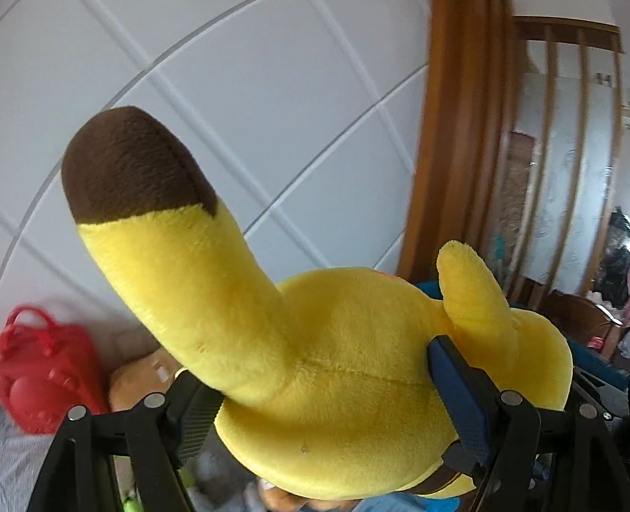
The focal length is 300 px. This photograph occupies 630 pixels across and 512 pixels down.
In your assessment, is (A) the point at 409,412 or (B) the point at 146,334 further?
(B) the point at 146,334

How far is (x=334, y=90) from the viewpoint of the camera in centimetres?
65.7

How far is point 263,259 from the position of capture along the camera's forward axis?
719 mm

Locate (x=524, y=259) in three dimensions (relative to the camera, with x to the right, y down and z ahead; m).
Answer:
(1.144, 0.013, 1.326)

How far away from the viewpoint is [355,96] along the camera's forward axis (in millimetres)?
694

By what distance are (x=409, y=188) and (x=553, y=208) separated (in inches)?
37.65

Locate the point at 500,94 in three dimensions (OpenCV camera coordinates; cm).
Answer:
(66.9, -59.8, 80.4)

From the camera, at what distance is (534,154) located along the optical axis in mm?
1158

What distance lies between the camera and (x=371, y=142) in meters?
0.776

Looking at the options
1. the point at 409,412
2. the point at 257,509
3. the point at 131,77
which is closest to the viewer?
the point at 409,412

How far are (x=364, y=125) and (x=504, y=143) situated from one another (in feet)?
2.077

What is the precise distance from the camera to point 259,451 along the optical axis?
82mm

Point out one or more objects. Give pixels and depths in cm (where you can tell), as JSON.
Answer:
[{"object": "white panelled wall", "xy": [215, 80], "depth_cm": 50.5}, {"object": "yellow plush toy", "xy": [359, 368], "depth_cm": 8.8}, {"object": "red bag", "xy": [41, 368]}, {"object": "brown bear", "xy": [137, 383], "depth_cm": 45.5}]

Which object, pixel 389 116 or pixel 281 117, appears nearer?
pixel 281 117

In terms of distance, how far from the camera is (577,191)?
1015mm

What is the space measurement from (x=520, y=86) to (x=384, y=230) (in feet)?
4.238

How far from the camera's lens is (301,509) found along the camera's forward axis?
1.156ft

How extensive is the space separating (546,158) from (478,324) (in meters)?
1.621
